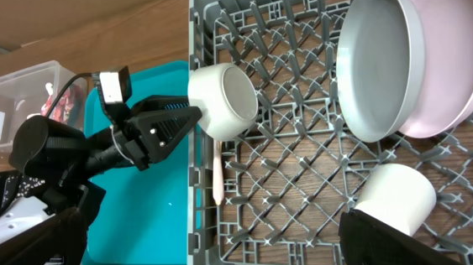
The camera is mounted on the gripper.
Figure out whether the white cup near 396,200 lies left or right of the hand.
right
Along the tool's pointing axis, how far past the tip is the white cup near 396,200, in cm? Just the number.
15.9
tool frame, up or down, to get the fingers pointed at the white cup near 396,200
down
